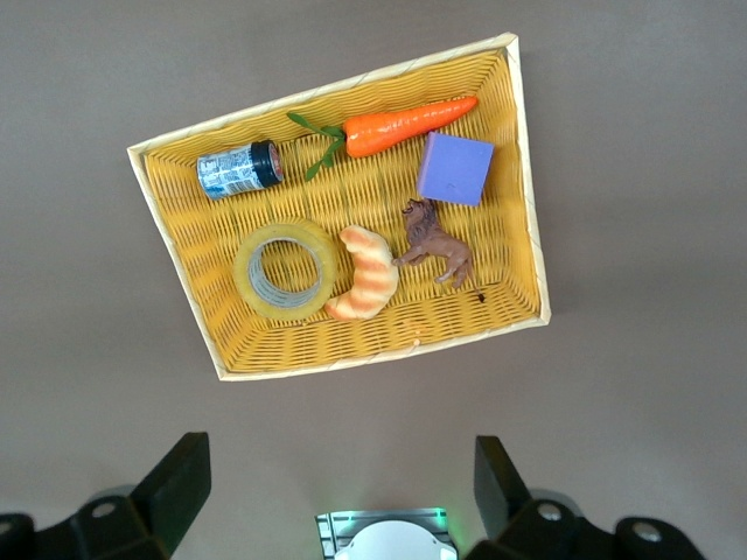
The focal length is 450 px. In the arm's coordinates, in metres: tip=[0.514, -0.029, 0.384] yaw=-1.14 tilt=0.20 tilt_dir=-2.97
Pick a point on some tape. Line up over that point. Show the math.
Tape: pixel (273, 302)
Spot straight below the gripper: (379, 235)
Offset right in the picture ≈ -0.119 m
Offset up in the picture ≈ -0.070 m
Picture right, in the arm's axes = (cos(yaw), sin(yaw)) = (cos(-1.14), sin(-1.14)) = (0.418, -0.909)
Picture up, in the arm's axes = (-sin(yaw), cos(yaw)) = (0.909, 0.418)
Move = offset right · picture right + offset up · picture up = -0.119 · (0.418, -0.909) + (-0.070) · (0.909, 0.418) = (-0.113, 0.079) m
Goal = tip + move = (0.514, -0.029) + (-0.113, 0.079) = (0.401, 0.050) m
Length of the move = √((-0.113)² + 0.079²) = 0.138 m
Lined up to begin with (within 0.02 m)? 0.138 ≥ 0.02, so no
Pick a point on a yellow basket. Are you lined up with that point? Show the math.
Yellow basket: pixel (428, 315)
Spot straight below the gripper: (379, 235)
Offset right in the picture ≈ 0.058 m
Offset up in the picture ≈ -0.093 m
Picture right, in the arm's axes = (cos(yaw), sin(yaw)) = (cos(-1.14), sin(-1.14)) = (0.418, -0.909)
Picture up, in the arm's axes = (-sin(yaw), cos(yaw)) = (0.909, 0.418)
Move = offset right · picture right + offset up · picture up = 0.058 · (0.418, -0.909) + (-0.093) · (0.909, 0.418) = (-0.060, -0.092) m
Goal = tip + move = (0.514, -0.029) + (-0.060, -0.092) = (0.454, -0.121) m
Length of the move = √((-0.060)² + (-0.092)²) = 0.110 m
Lined up (within 0.02 m)? 0.110 ≥ 0.02, so no
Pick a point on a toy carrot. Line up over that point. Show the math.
Toy carrot: pixel (367, 134)
Spot straight below the gripper: (379, 235)
Offset right in the picture ≈ -0.011 m
Offset up in the picture ≈ 0.110 m
Picture right, in the arm's axes = (cos(yaw), sin(yaw)) = (cos(-1.14), sin(-1.14)) = (0.418, -0.909)
Picture up, in the arm's axes = (-sin(yaw), cos(yaw)) = (0.909, 0.418)
Move = offset right · picture right + offset up · picture up = -0.011 · (0.418, -0.909) + 0.110 · (0.909, 0.418) = (0.095, 0.056) m
Goal = tip + move = (0.514, -0.029) + (0.095, 0.056) = (0.609, 0.027) m
Length of the move = √(0.095² + 0.056²) = 0.110 m
Lined up to begin with (within 0.02 m)? 0.110 ≥ 0.02, so no
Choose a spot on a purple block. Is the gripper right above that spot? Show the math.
Purple block: pixel (455, 163)
Spot straight below the gripper: (379, 235)
Offset right in the picture ≈ 0.077 m
Offset up in the picture ≈ 0.081 m
Picture right, in the arm's axes = (cos(yaw), sin(yaw)) = (cos(-1.14), sin(-1.14)) = (0.418, -0.909)
Picture up, in the arm's axes = (-sin(yaw), cos(yaw)) = (0.909, 0.418)
Move = offset right · picture right + offset up · picture up = 0.077 · (0.418, -0.909) + 0.081 · (0.909, 0.418) = (0.106, -0.036) m
Goal = tip + move = (0.514, -0.029) + (0.106, -0.036) = (0.620, -0.065) m
Length of the move = √(0.106² + (-0.036)²) = 0.112 m
Lined up (within 0.02 m)? 0.112 ≥ 0.02, so no
